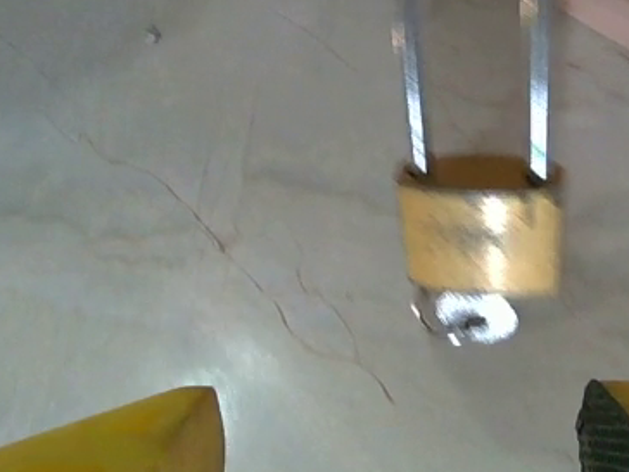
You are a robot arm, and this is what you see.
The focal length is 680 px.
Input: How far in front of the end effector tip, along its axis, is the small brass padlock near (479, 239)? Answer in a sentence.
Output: Looking down the gripper's axis, the fingertips are behind the small brass padlock near (479, 239) by 0.034 metres.
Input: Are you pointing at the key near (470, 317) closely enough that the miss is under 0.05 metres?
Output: yes
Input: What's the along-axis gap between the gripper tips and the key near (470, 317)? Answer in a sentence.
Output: In the gripper's forward direction, the gap from the tips to the key near (470, 317) measures 0.045 metres.
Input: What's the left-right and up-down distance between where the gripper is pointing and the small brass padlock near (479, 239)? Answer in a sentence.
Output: Aligning the claw with the small brass padlock near (479, 239) in the gripper frame takes 0.014 metres to the right and 0.008 metres up.
